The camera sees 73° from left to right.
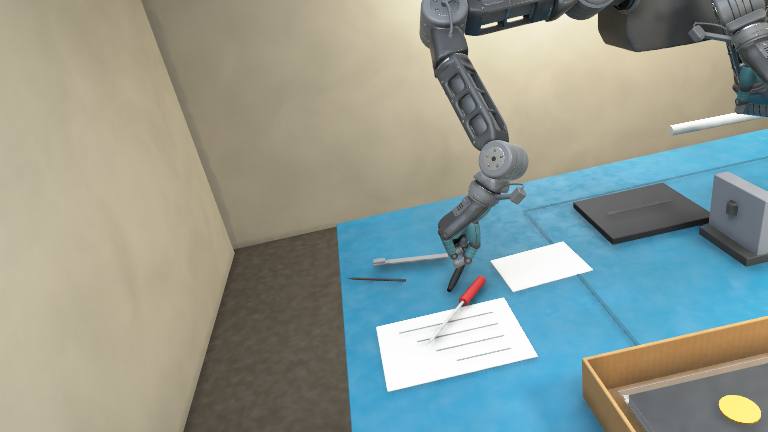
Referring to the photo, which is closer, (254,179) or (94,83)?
(94,83)

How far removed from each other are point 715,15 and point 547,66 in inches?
73.07

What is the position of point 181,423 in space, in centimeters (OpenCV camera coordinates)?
(-73.4, 75.2, 187.7)

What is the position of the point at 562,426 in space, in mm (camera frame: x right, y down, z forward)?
(267, 315, 774)

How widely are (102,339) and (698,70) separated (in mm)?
3201

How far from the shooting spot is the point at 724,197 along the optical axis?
1.059m

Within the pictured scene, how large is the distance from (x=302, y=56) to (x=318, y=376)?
5.223 ft

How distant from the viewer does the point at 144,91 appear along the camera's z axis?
2218mm

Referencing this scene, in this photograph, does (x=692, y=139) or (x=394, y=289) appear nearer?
(x=394, y=289)

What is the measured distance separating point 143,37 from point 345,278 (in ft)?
5.801

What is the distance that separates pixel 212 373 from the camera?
2132mm

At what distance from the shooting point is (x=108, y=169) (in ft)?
5.750

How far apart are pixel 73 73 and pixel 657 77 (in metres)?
2.862

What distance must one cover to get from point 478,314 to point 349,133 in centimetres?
198.3

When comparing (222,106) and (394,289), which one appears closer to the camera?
(394,289)

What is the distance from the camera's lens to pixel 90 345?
143.2cm

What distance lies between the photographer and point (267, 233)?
3.070 metres

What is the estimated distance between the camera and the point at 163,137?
2.320 metres

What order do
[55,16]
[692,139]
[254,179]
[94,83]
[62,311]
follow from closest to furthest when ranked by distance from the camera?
[62,311] → [55,16] → [94,83] → [254,179] → [692,139]

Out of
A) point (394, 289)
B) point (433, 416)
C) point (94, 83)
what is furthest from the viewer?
point (94, 83)

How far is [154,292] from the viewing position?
1893 mm

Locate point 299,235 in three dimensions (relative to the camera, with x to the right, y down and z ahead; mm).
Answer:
(-505, 117, 3093)

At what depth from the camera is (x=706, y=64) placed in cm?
293.0
